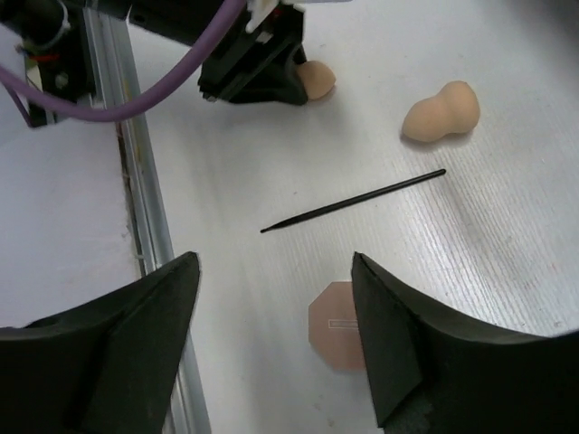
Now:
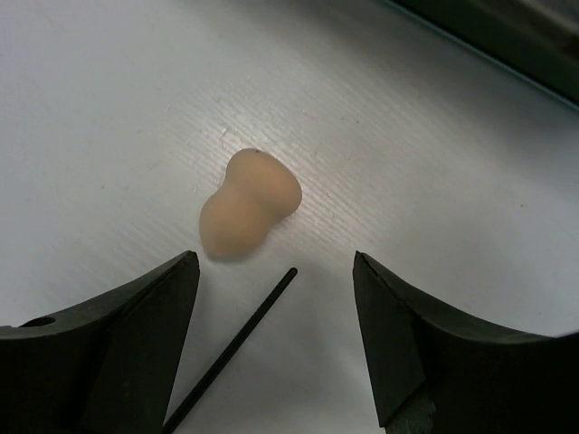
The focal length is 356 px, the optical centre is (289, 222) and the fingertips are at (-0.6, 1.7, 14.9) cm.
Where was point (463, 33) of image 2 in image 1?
out of view
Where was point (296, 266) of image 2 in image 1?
[446, 169]
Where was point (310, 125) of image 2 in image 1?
[511, 93]
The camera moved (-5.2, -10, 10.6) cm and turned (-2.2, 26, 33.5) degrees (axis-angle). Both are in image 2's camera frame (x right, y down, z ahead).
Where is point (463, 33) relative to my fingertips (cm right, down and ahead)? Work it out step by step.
Same point in image 1: out of view, so can't triangulate
Depth by eye ≈ 19.5 cm
Right of the camera ≈ 9.7 cm
Down from the camera ≈ -10.5 cm
From the fingertips = (right, down, depth) - fingertips = (9.7, -10.5, 19.5) - (-0.6, 1.7, 14.9) = (10.3, -12.2, 4.6) cm
Would closing now pinch that exact spot? no
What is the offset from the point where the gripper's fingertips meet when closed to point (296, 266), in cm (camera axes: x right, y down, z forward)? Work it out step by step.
Same point in image 1: (446, 169)
Lens distortion: small
Corrected for the turn = (446, 169) rotated by (2.2, -26, -33.5) degrees = (229, 130)
Disparity in y = 130 - 266 = -136 px
Pixels from centre = 130 - 222 = -92 px
Depth = (focal length * move down - pixels from centre * move ahead) / disparity = (356 * (-10) - (-92) * 10.6) / (-136) = (-3560 - (-975.2)) / (-136) = -2584.8 / (-136) = 19.0 cm
Right of the camera = (x - centre x) * depth / focal length = (296 - 289) * 19.0 / 356 = 0.4 cm
Down from the camera = (y - centre y) * depth / focal length = (266 - 222) * 19.0 / 356 = 2.3 cm
From the fingertips = (right, down, depth) - fingertips = (0.4, 2.3, 19.0) - (-0.6, 1.7, 14.9) = (1.0, 0.6, 4.1) cm
Would closing now pinch that exact spot? no
